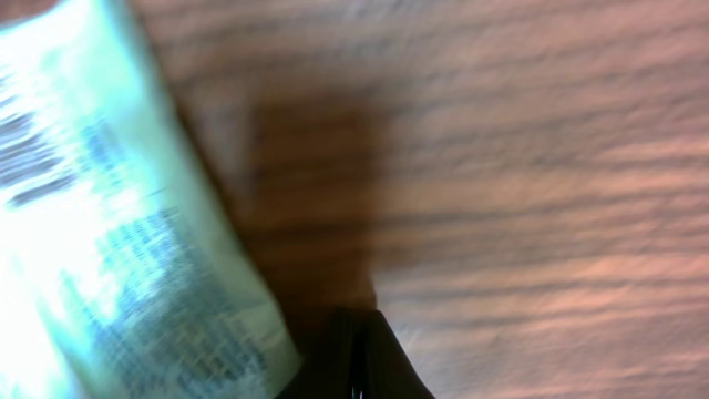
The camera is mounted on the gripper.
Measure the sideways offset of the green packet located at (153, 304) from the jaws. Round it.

The side-to-side move that centers the gripper on the green packet located at (153, 304) is 2in left.

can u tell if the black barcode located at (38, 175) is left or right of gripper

From the hand's current position, the black barcode located at (38, 175) is to the left.

